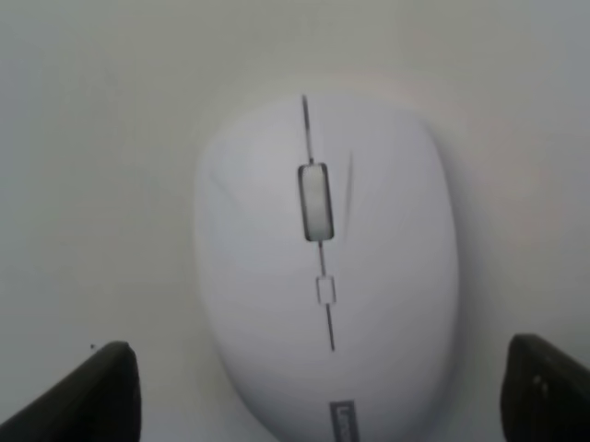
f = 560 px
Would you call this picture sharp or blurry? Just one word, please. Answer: Blurry
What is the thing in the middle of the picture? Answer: A white computer mouse
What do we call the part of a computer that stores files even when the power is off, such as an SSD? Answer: A storage drive
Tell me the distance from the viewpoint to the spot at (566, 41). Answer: I'd estimate 12.0 centimetres.
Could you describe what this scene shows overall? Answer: A white wireless-looking computer mouse with a grey scroll wheel rests on a plain, pale greyish surface. Dark, rounded gripper tips poke in at the lower left and lower right corners. Nothing else stands out in the view.
